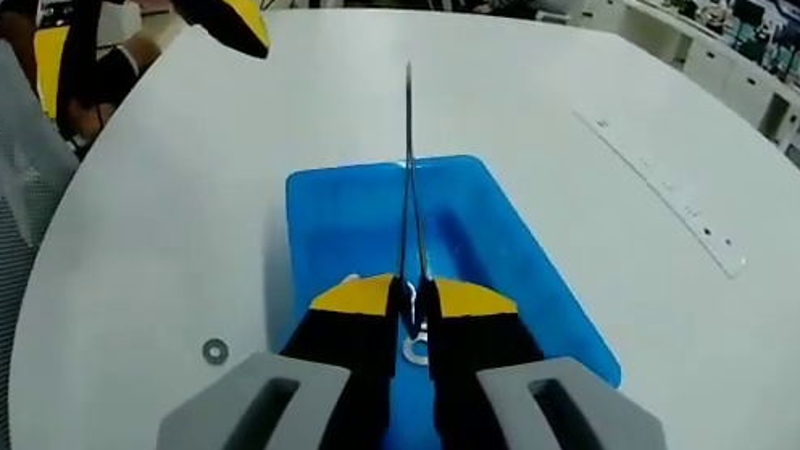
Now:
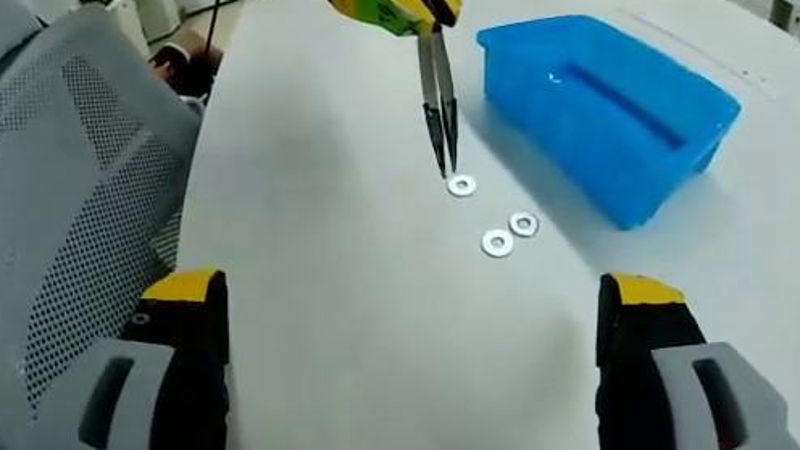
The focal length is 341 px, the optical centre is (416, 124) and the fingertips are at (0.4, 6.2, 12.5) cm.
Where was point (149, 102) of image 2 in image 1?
[37, 142]
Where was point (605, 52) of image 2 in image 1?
[482, 217]
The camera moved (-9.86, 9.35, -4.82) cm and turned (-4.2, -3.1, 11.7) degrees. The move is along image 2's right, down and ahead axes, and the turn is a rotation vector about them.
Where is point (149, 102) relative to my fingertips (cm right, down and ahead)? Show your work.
In image 1: (37, 142)
Lens distortion: too large to triangulate
Depth ≈ 22.8 cm
Right of the camera ≈ -23.1 cm
Down from the camera ≈ -1.9 cm
Offset = (right, down, depth) - fingertips = (-23.1, -1.9, 22.8) - (0.4, 6.2, 12.5) = (-23.5, -8.1, 10.3) cm
If I closed now, would that point be between the fingertips? no
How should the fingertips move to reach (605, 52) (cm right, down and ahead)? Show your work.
In image 1: (482, 217)
Lens distortion: too large to triangulate
Depth ≈ 25.5 cm
Right of the camera ≈ 16.2 cm
Down from the camera ≈ -6.2 cm
Offset = (right, down, depth) - fingertips = (16.2, -6.2, 25.5) - (0.4, 6.2, 12.5) = (15.8, -12.4, 13.0) cm
If I closed now, would that point be between the fingertips? no
